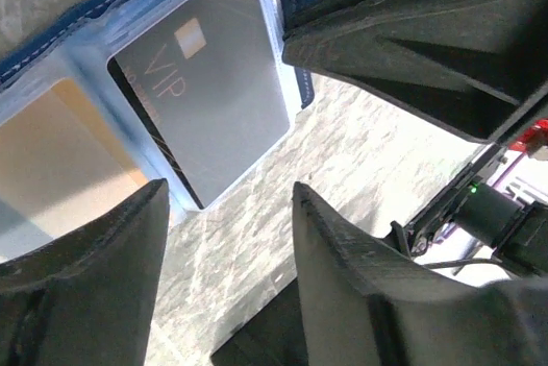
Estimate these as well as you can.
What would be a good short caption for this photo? Gripper over a card holder
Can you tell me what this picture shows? Dark gripper fingers are held over a blue-edged holder with cards in clear sleeves, on a pale, streaked surface with cables and equipment off to the side.
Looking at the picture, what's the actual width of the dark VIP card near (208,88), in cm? 5.3
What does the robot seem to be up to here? It seems to be handling cards kept in the clear pockets of a card holder.
